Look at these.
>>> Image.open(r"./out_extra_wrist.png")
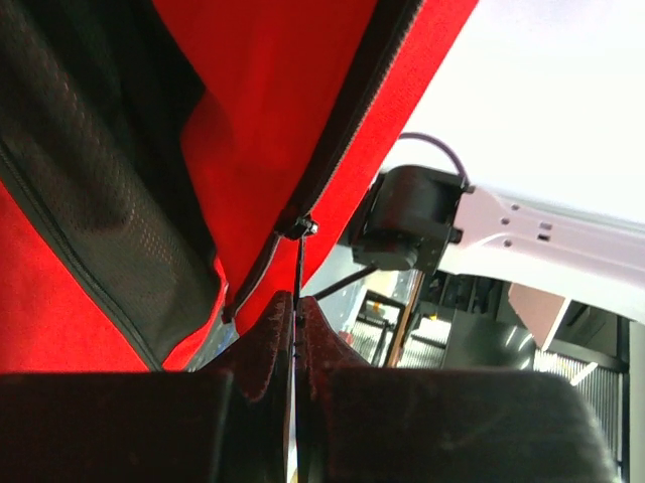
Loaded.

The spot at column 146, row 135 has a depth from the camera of 18.4 cm.
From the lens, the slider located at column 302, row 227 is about 12.8 cm away.
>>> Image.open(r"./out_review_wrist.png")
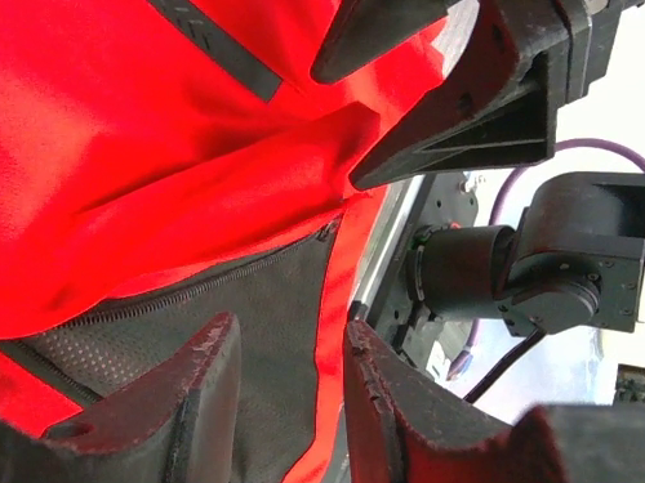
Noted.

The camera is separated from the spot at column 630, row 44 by 53.9 cm.
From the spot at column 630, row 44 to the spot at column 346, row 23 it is 43.1 cm.
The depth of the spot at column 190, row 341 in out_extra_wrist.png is 28.6 cm.
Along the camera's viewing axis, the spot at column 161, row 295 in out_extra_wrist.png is 23.2 cm out.
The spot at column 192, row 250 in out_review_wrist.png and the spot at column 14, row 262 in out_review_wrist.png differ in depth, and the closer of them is the spot at column 14, row 262 in out_review_wrist.png.
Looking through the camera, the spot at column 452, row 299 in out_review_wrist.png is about 36.9 cm away.
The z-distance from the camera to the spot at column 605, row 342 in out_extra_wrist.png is 407.5 cm.
